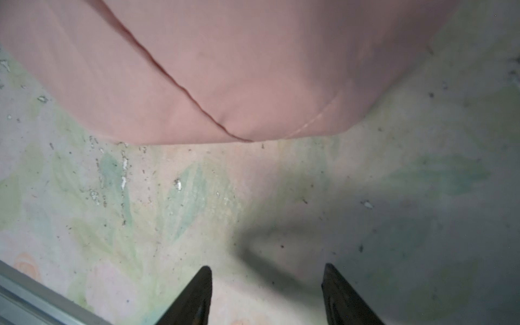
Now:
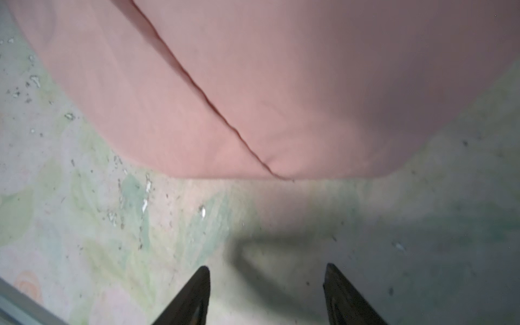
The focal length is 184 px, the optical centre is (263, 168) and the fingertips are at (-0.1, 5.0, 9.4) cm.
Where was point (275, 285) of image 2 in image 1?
[251, 249]
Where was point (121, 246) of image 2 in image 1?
[106, 223]
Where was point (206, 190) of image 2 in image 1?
[180, 163]
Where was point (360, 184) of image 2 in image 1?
[327, 146]
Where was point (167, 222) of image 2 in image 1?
[146, 197]
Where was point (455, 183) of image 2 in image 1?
[421, 137]
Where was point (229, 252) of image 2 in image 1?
[206, 221]
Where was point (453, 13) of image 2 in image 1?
out of view
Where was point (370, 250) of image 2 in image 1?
[340, 210]
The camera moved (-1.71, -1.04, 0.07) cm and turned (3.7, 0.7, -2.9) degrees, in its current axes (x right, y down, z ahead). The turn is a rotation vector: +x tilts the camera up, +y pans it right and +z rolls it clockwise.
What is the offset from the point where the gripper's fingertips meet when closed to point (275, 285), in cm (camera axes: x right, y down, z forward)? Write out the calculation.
Match in image 1: (251, 249)
Lens distortion: small
Without the rotation = (251, 249) rotated by (-3.7, -0.7, 2.9) degrees = (244, 263)
Shift in x = 244 − 275 = -31 px
Pixels from centre = 244 − 263 = -19 px
Depth = (focal length × move right − pixels from centre × move ahead) / shift = (184 × (-1.71) − (-19) × 0.07) / (-31) = (-314.64 − (-1.33)) / (-31) = -313.31 / (-31) = 10.1 cm
Right of the camera ≈ 0.6 cm
Down from the camera ≈ 6.0 cm
From the fingertips = (right, down, depth) − fingertips = (0.6, 6.0, 10.1) − (-0.1, 5.0, 9.4) = (0.7, 1.0, 0.7) cm
Would the fingertips close on that exact spot? maybe
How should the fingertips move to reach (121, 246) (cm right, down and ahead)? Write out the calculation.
Match in image 1: (106, 223)
Lens distortion: small
Without the rotation = (106, 223) rotated by (-3.7, -0.7, 2.9) degrees = (96, 228)
Shift in x = 96 − 121 = -25 px
Pixels from centre = 96 − 263 = -167 px
Depth = (focal length × move right − pixels from centre × move ahead) / shift = (184 × (-1.71) − (-167) × 0.07) / (-25) = (-314.64 − (-11.69)) / (-25) = -302.95 / (-25) = 12.1 cm
Right of the camera ≈ -9.5 cm
Down from the camera ≈ 4.8 cm
From the fingertips = (right, down, depth) − fingertips = (-9.5, 4.8, 12.1) − (-0.1, 5.0, 9.4) = (-9.4, -0.2, 2.7) cm
Would the fingertips close on that exact spot? no
